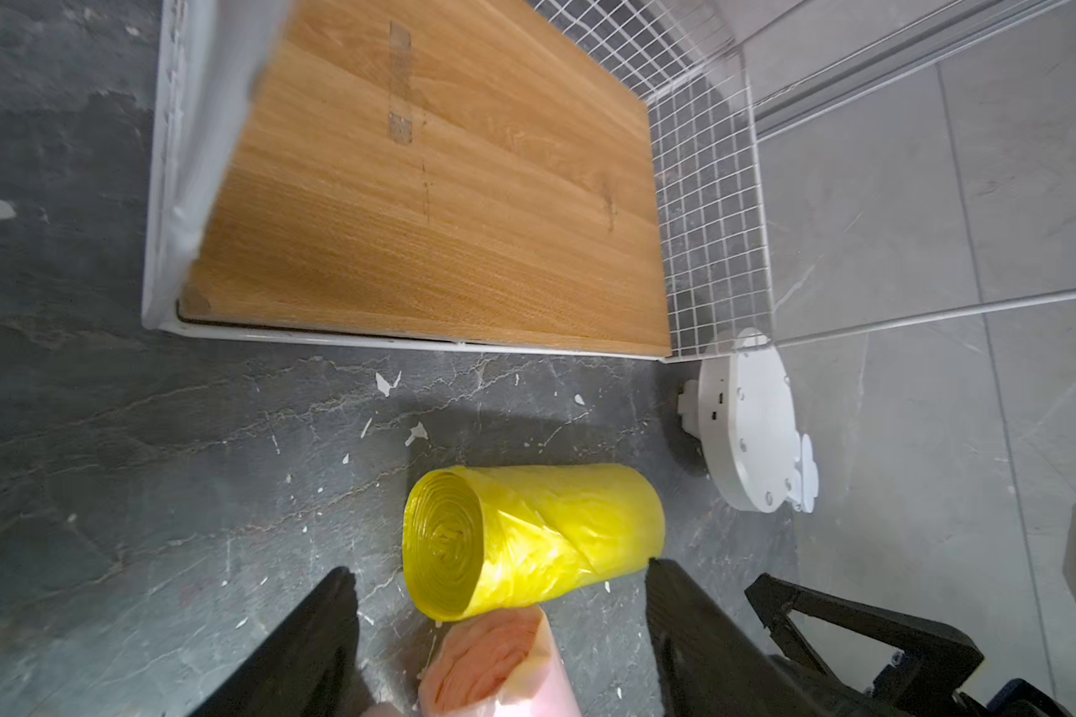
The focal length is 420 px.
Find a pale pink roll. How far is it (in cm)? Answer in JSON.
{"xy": [495, 689], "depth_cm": 14.6}
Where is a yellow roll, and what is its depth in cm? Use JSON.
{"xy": [515, 534], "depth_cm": 14.0}
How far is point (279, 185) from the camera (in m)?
0.14
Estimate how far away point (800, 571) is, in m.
0.50
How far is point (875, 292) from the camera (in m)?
0.50
